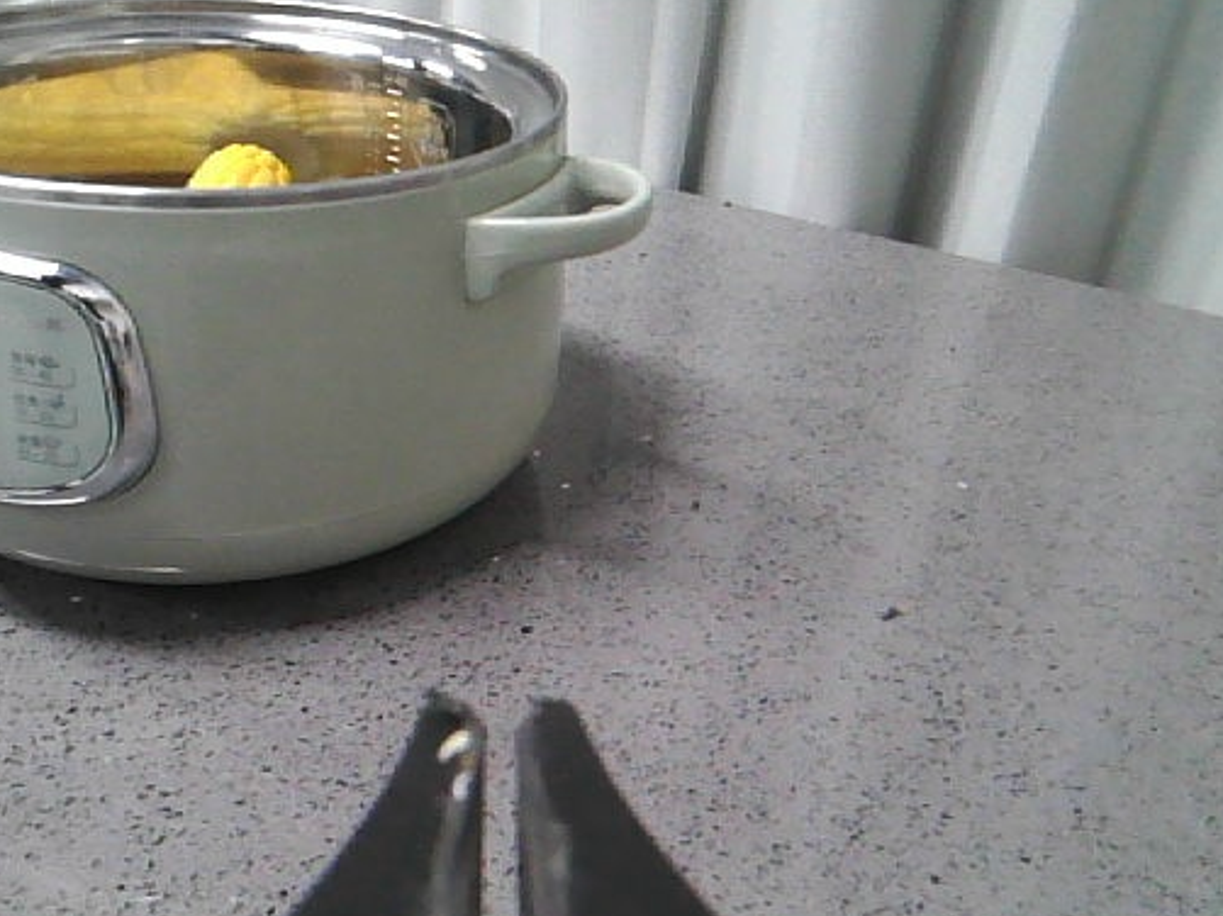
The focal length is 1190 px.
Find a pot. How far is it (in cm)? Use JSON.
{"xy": [130, 373], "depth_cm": 30.9}
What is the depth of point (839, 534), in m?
0.424
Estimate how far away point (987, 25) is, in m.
0.608
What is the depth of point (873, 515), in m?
0.436
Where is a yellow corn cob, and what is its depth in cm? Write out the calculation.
Position in the image: (144, 118)
Opposite edges: (206, 49), (208, 154)
Span in the image = sqrt((208 - 206)^2 + (154 - 49)^2) = 105 px
Physical span ≈ 4.1 cm
Depth = focal length * physical span / span in the image = 1190 * 4.1 / 105 = 46.5 cm
